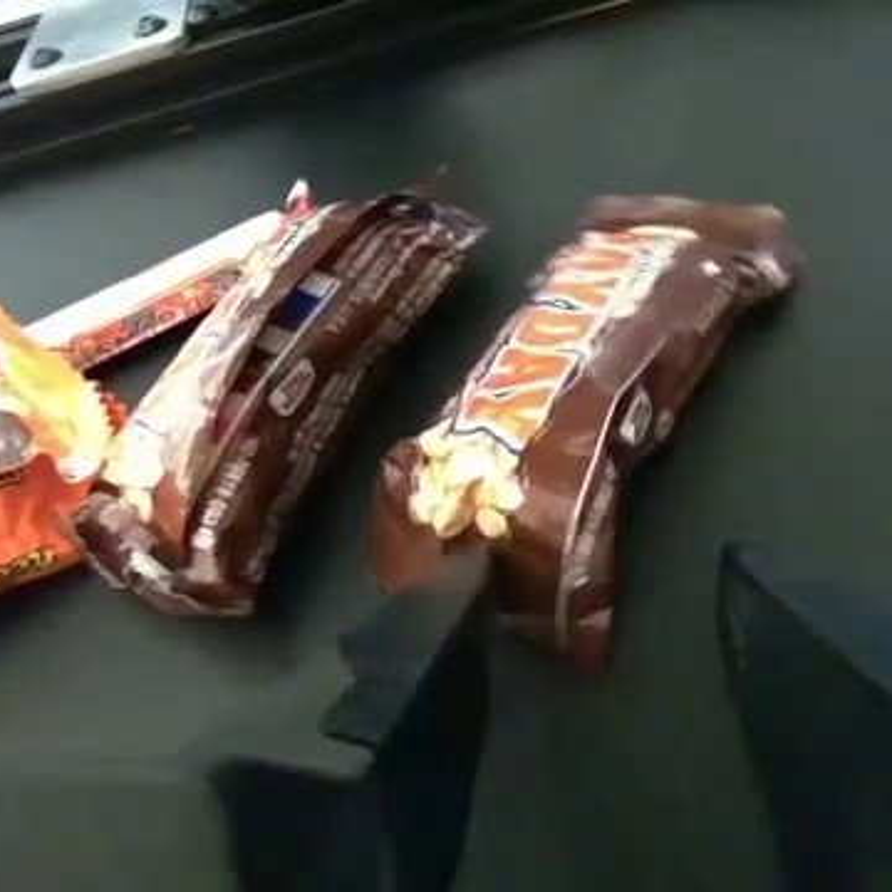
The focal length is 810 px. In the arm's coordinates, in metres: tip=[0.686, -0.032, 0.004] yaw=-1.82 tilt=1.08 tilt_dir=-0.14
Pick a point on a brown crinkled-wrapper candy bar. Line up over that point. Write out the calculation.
Brown crinkled-wrapper candy bar: pixel (573, 400)
Spot straight below the gripper: (616, 594)
Gap right in the image ~ -0.002 m
Gap up in the image ~ 0.018 m
Image right, in the arm's axes = (cos(yaw), sin(yaw)) = (cos(-1.82), sin(-1.82)) = (-0.247, -0.969)
Image up, in the arm's axes = (-sin(yaw), cos(yaw)) = (0.969, -0.247)
Move = gap right * image right + gap up * image up = -0.002 * (-0.247, -0.969) + 0.018 * (0.969, -0.247) = (0.018, -0.003) m
Target = tip + move = (0.686, -0.032) + (0.018, -0.003) = (0.704, -0.035) m
Length of the move = sqrt(0.018**2 + (-0.003)**2) = 0.018 m
Lined up already (within 0.02 m)? 0.018 < 0.02, so yes
